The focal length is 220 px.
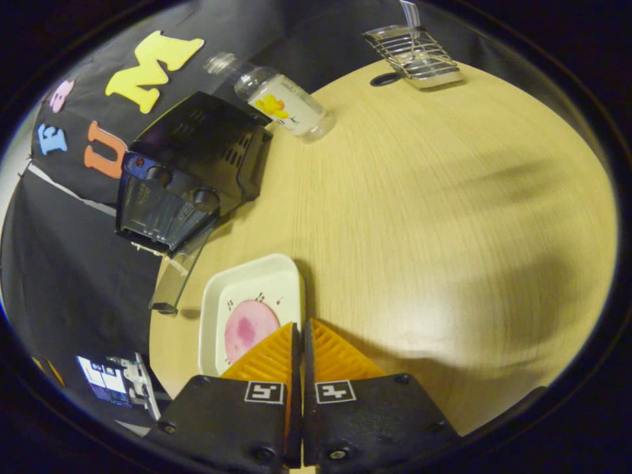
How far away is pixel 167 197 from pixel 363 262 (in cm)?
55.4

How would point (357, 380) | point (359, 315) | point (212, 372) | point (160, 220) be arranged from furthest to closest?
point (160, 220), point (212, 372), point (359, 315), point (357, 380)

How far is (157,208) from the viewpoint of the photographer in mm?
426

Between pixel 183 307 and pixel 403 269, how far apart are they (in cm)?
42.6

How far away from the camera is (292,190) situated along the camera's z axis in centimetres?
24.4

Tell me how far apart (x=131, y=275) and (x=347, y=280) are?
1265 millimetres

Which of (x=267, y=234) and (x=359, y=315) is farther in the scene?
(x=267, y=234)

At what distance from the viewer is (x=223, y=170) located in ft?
0.851

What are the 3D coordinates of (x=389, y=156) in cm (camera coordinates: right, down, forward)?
(6.7, -8.2, 16.9)

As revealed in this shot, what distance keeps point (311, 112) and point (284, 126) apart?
0.140ft

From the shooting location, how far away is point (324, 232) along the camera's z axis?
18.3 cm

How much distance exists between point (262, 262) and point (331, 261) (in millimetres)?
64

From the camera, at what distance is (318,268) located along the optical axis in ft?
0.556

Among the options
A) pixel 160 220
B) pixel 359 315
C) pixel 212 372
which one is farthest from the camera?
pixel 160 220

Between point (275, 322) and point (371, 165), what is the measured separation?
0.178 meters

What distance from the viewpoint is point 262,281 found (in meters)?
0.199

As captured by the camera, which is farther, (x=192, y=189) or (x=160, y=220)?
(x=160, y=220)

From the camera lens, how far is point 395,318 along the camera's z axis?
0.372ft

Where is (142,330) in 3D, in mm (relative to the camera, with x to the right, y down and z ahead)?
(-1069, 665, 843)

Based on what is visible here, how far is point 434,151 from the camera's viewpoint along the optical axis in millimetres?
139

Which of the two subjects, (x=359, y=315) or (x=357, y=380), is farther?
(x=359, y=315)

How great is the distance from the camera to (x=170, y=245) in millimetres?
432

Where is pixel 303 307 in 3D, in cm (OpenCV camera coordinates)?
(-0.8, 5.9, 14.9)
